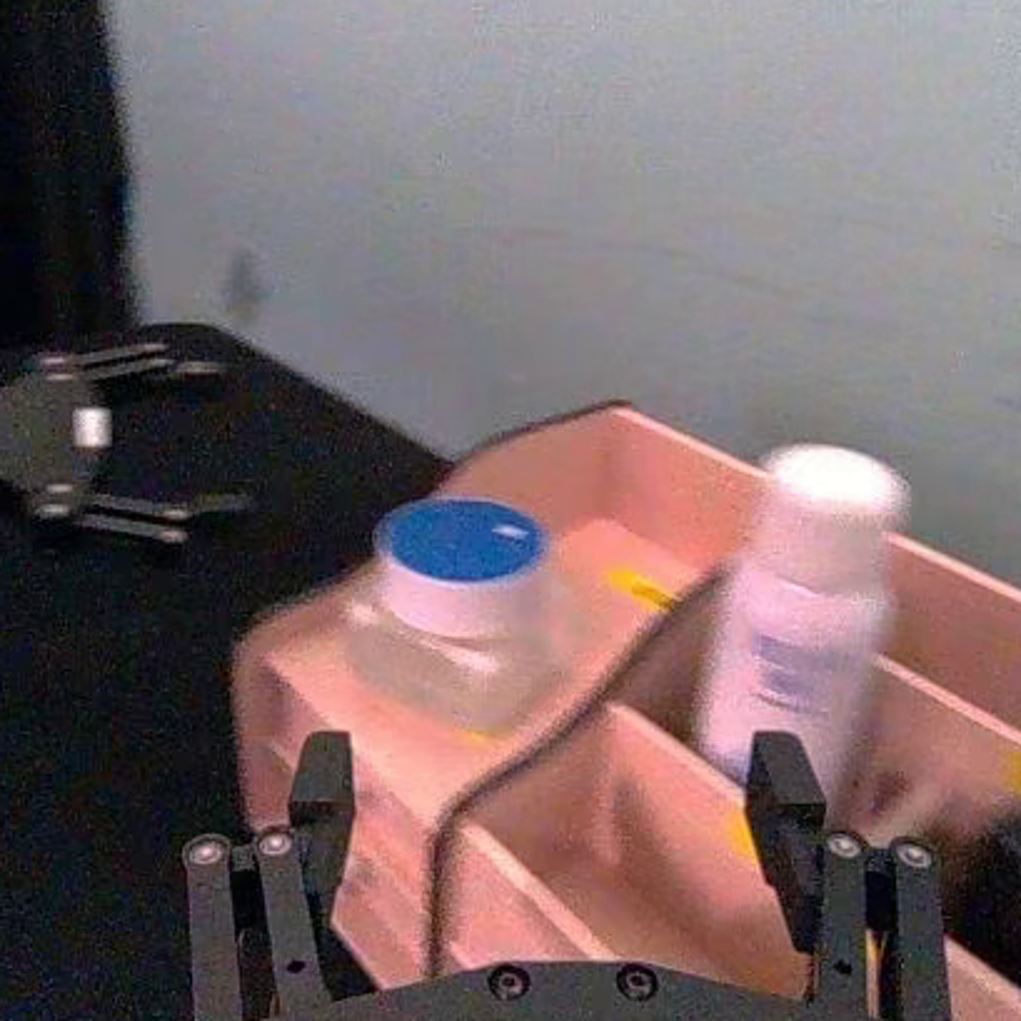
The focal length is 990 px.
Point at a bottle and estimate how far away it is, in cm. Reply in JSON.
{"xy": [807, 607], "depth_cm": 25.3}
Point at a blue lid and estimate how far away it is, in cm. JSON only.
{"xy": [470, 540], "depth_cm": 31.2}
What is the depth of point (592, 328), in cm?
55.5
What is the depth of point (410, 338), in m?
0.687
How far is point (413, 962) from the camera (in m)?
0.323
